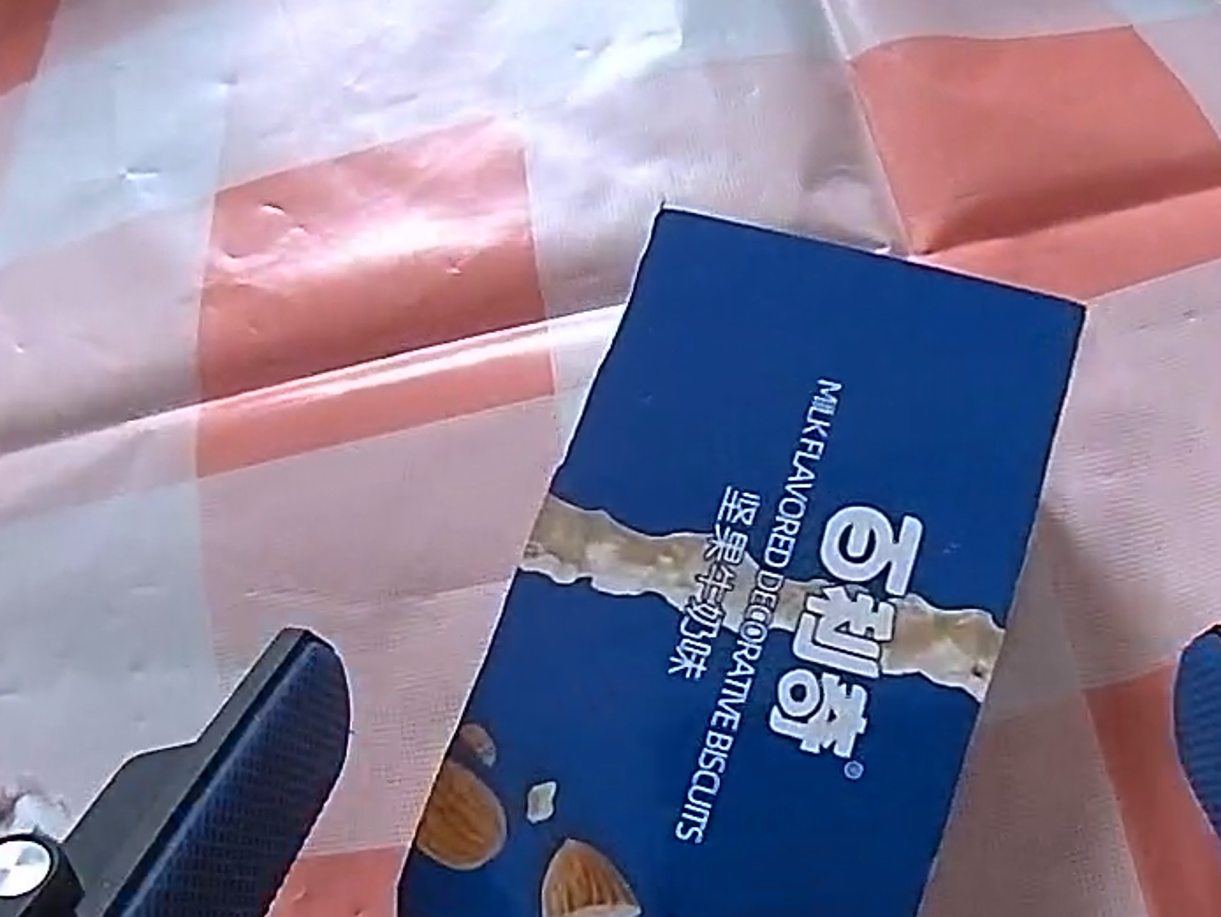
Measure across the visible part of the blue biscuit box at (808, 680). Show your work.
Real span ≈ 5.3 cm
Edge pixels: (507, 587), (976, 733)
Span in pixels = sqrt((976 - 507)^2 + (733 - 587)^2) = 491 px
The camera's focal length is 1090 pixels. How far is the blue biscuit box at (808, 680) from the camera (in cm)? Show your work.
Distance = focal length * real span / span in pixels = 1090 * 5.3 / 491 = 11.8 cm
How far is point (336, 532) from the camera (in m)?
0.140
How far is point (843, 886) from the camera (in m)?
0.101
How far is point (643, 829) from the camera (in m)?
0.105
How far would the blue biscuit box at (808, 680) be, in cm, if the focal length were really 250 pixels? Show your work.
Distance = focal length * real span / span in pixels = 250 * 5.3 / 491 = 2.7 cm
